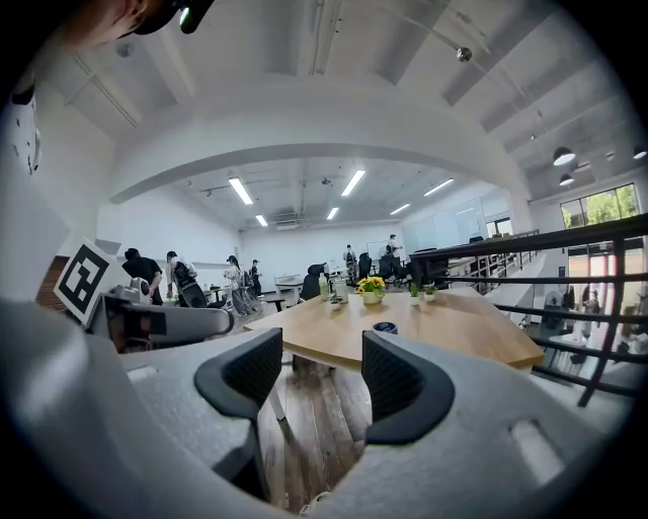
* **depth at the spot at (200, 195):** 319 cm
* **the spot at (282, 127) z-depth:** 118 cm
* **range to the spot at (247, 219):** 531 cm
* **farther item, the spot at (278, 155) vs the spot at (197, 256):** The spot at (197, 256)
* **depth at the spot at (354, 378):** 110 cm
* **the spot at (207, 203) camera depth:** 370 cm
* **Distance (the spot at (282, 127), the spot at (354, 378)):** 238 cm
